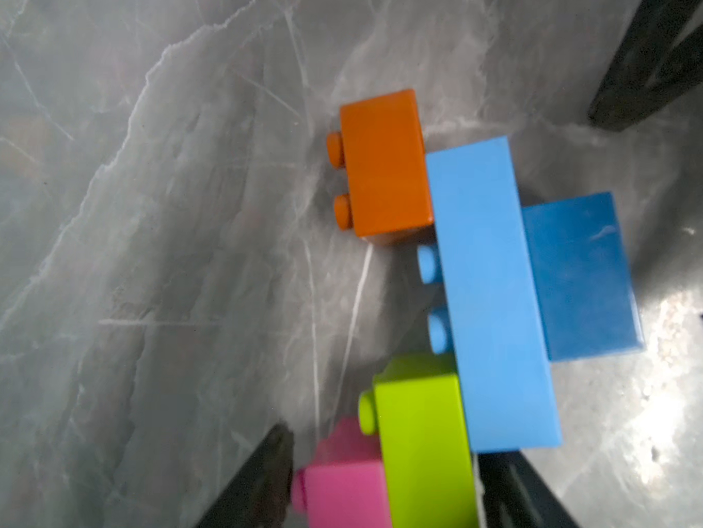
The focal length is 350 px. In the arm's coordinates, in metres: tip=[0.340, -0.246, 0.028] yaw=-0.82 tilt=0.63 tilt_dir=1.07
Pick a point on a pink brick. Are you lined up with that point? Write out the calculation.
Pink brick: pixel (337, 489)
Where the gripper would land if it went straight down: (392, 438)
Offset right in the image: about -0.008 m
Offset up in the image: about -0.002 m
Image right, in the arm's axes = (cos(yaw), sin(yaw)) = (cos(-0.82), sin(-0.82)) = (0.682, -0.731)
Image up, in the arm's axes = (-sin(yaw), cos(yaw)) = (0.731, 0.682)
Move = offset right * image right + offset up * image up = -0.008 * (0.682, -0.731) + (-0.002) * (0.731, 0.682) = (-0.007, 0.004) m
Target = tip + move = (0.340, -0.246) + (-0.007, 0.004) = (0.333, -0.242) m
Distance to move = sqrt((-0.007)^2 + 0.004^2) = 0.008 m
Lined up (within 0.02 m)? 0.008 < 0.02, so yes
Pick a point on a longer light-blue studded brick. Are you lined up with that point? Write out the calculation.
Longer light-blue studded brick: pixel (527, 420)
Where the gripper would land if it went straight down: (392, 438)
Offset right in the image: about 0.033 m
Offset up in the image: about 0.015 m
Image right, in the arm's axes = (cos(yaw), sin(yaw)) = (cos(-0.82), sin(-0.82)) = (0.682, -0.731)
Image up, in the arm's axes = (-sin(yaw), cos(yaw)) = (0.731, 0.682)
Move = offset right * image right + offset up * image up = 0.033 * (0.682, -0.731) + 0.015 * (0.731, 0.682) = (0.033, -0.014) m
Target = tip + move = (0.340, -0.246) + (0.033, -0.014) = (0.373, -0.260) m
Distance to move = sqrt(0.033^2 + (-0.014)^2) = 0.036 m
Lined up (within 0.02 m)? 0.036 >= 0.02, so no
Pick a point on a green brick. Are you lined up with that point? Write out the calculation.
Green brick: pixel (413, 405)
Where the gripper would land if it went straight down: (392, 438)
Offset right in the image: about 0.009 m
Offset up in the image: about 0.016 m
Image right, in the arm's axes = (cos(yaw), sin(yaw)) = (cos(-0.82), sin(-0.82)) = (0.682, -0.731)
Image up, in the arm's axes = (-sin(yaw), cos(yaw)) = (0.731, 0.682)
Move = offset right * image right + offset up * image up = 0.009 * (0.682, -0.731) + 0.016 * (0.731, 0.682) = (0.018, 0.004) m
Target = tip + move = (0.340, -0.246) + (0.018, 0.004) = (0.358, -0.242) m
Distance to move = sqrt(0.018^2 + 0.004^2) = 0.018 m
Lined up (within 0.02 m)? 0.018 < 0.02, so yes
